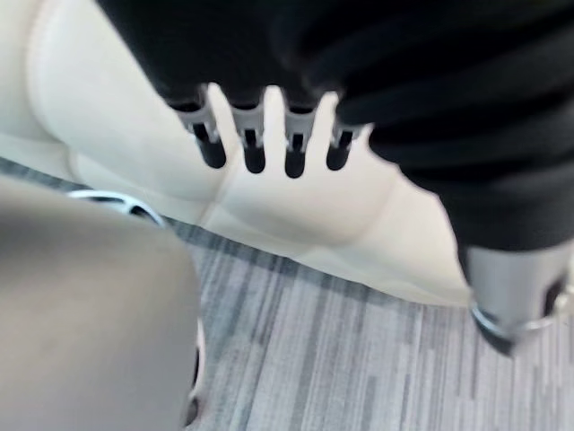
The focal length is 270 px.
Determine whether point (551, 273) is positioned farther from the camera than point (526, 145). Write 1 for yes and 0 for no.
1
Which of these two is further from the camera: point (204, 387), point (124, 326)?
point (204, 387)
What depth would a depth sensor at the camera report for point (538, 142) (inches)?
3
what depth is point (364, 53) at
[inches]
3
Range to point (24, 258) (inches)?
4
